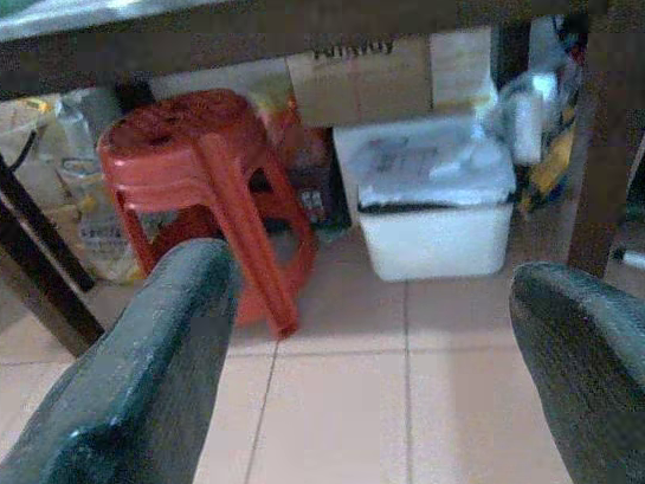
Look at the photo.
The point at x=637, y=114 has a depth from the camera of 56.6 centimetres.
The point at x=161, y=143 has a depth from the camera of 84.2 centimetres.
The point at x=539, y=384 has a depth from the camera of 9.1 centimetres.
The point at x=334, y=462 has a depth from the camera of 83.5 centimetres.
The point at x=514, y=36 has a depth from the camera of 110.9 centimetres.
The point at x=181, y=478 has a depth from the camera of 7.2 centimetres.
